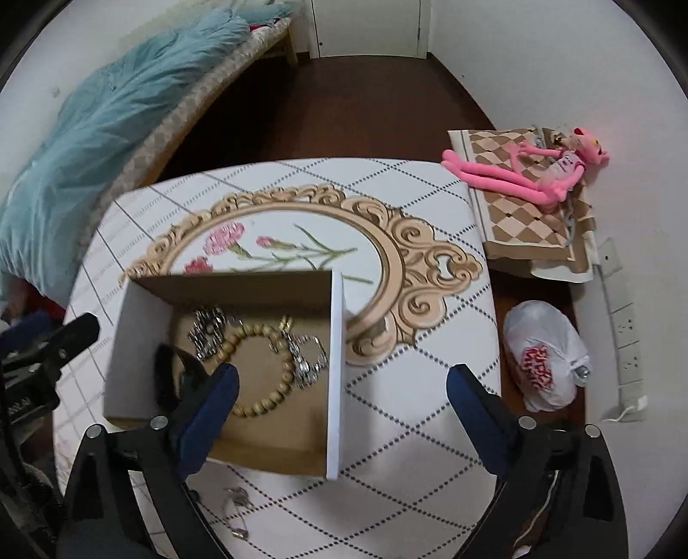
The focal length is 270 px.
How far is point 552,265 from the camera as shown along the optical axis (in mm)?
474

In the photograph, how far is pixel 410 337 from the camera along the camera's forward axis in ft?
0.679

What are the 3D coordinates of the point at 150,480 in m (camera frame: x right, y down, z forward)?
(-0.047, 0.046, 0.039)

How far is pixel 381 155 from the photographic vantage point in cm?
92.9

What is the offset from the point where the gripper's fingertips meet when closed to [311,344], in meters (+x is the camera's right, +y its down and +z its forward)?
(-0.025, 0.005, 0.078)

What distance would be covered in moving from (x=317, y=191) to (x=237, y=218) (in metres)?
0.093

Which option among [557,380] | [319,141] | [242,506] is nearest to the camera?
[242,506]

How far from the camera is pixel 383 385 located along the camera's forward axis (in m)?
0.194

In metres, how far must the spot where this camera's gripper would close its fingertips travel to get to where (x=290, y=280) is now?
0.068

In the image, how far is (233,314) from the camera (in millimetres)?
220

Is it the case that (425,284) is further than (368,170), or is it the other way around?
(368,170)

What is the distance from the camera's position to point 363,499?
158 mm

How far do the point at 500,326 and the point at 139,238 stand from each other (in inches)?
31.42

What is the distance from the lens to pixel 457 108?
1.094 metres

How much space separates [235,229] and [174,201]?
0.131 metres

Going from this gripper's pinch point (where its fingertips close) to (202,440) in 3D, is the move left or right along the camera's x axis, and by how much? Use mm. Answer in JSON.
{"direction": "left", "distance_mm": 47}

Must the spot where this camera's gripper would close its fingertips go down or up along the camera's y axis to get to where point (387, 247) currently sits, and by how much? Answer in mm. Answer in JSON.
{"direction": "up", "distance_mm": 79}

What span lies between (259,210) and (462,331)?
236 millimetres

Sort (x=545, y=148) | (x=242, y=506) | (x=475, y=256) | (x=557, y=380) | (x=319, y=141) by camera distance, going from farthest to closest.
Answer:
(x=319, y=141) > (x=545, y=148) > (x=557, y=380) > (x=475, y=256) > (x=242, y=506)

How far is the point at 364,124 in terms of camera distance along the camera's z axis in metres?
1.025

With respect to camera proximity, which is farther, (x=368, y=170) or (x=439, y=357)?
(x=368, y=170)

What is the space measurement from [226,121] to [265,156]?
531mm

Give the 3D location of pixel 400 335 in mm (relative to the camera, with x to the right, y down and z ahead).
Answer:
(47, 34, 208)

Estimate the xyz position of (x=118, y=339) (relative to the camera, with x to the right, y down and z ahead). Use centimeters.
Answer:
(-17.6, 3.7, 15.1)

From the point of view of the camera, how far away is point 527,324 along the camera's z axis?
0.525 metres

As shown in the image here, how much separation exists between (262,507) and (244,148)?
124.5cm

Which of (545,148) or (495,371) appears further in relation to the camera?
(545,148)
